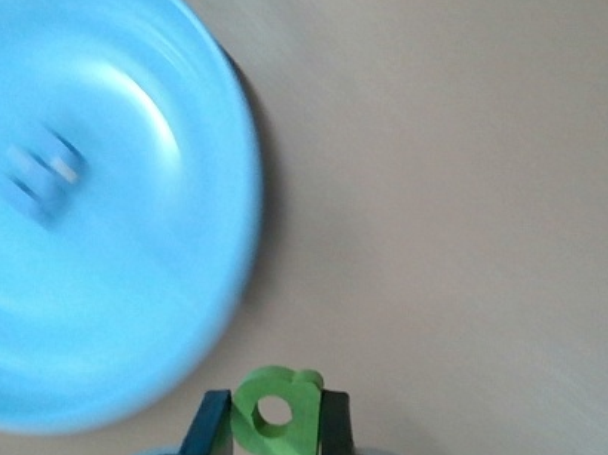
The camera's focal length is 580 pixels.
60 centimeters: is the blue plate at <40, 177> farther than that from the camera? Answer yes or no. No
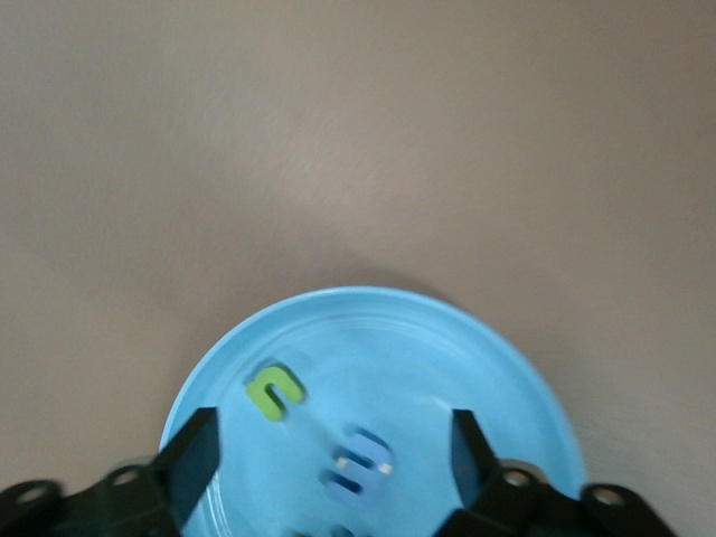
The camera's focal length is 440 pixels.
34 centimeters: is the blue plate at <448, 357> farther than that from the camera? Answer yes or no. No
